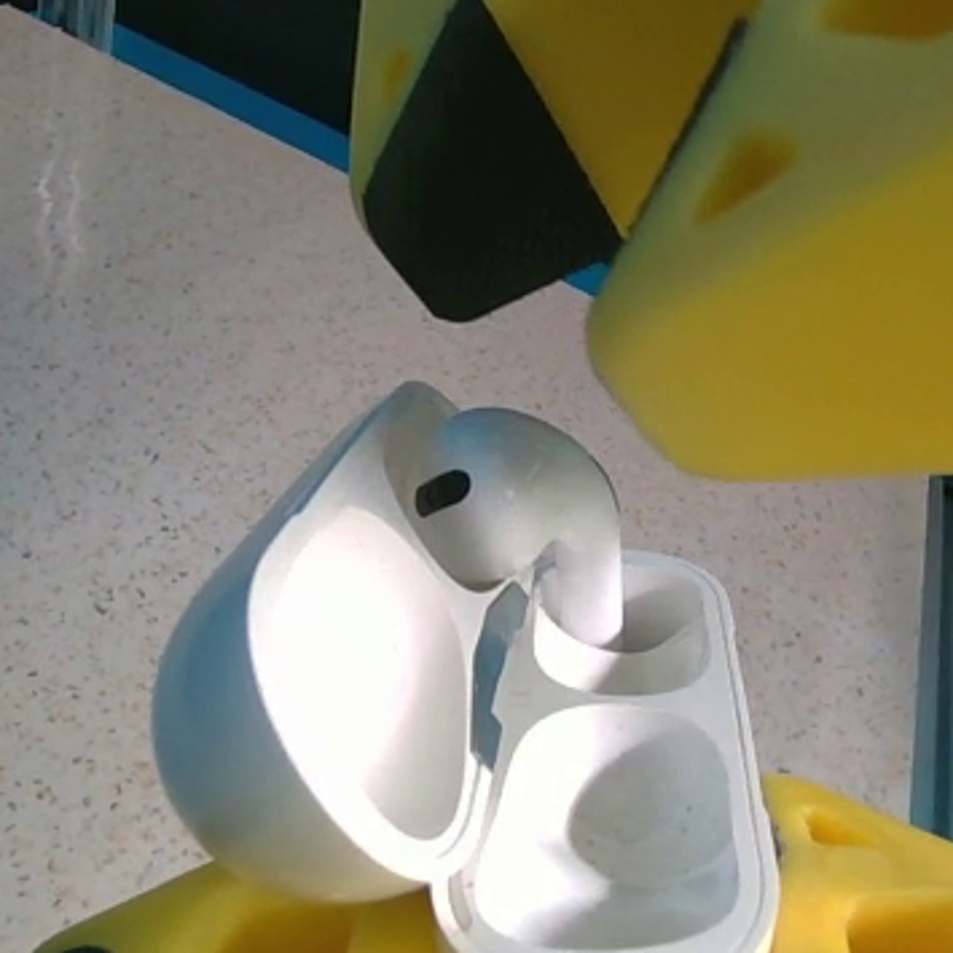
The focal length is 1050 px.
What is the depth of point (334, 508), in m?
0.073
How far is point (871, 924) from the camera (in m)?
0.068
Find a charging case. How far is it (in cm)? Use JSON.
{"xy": [377, 728], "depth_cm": 6.4}
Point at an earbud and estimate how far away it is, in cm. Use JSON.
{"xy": [508, 495], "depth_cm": 8.7}
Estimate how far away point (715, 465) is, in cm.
6.8
